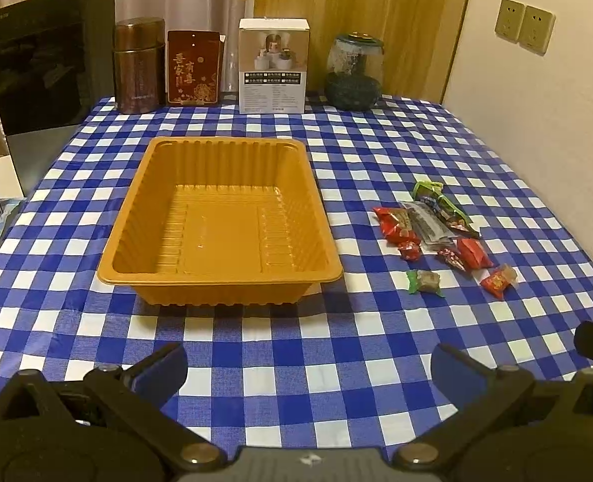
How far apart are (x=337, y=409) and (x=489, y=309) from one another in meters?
0.220

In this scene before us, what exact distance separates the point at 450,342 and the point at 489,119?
1.970ft

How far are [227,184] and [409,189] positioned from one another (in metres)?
0.276

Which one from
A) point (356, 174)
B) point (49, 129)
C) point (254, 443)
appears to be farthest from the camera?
point (49, 129)

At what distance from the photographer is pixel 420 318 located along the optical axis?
368mm

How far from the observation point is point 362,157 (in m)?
0.625

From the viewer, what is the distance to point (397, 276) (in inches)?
16.27

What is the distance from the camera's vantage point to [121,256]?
1.060 feet

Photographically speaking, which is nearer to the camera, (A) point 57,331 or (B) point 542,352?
(A) point 57,331

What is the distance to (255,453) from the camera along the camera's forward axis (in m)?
0.059

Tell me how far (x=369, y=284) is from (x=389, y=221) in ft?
0.326

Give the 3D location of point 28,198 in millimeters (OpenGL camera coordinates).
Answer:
(-407, 67, -457)

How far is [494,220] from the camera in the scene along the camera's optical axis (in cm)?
51.9

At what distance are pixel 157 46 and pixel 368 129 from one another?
0.462m

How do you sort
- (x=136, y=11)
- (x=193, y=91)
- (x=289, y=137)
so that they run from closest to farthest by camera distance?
(x=289, y=137) < (x=193, y=91) < (x=136, y=11)

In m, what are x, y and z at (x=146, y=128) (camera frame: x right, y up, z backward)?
(-0.284, 0.213, -0.646)

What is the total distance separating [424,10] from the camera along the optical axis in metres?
0.736

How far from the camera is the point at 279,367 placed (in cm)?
31.4

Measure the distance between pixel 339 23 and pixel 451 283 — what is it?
0.646 m

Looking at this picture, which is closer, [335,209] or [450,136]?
[335,209]

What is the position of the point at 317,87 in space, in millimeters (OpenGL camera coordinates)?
(49, 371, -850)

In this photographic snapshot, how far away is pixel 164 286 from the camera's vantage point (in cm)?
29.8

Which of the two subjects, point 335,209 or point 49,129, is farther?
point 49,129
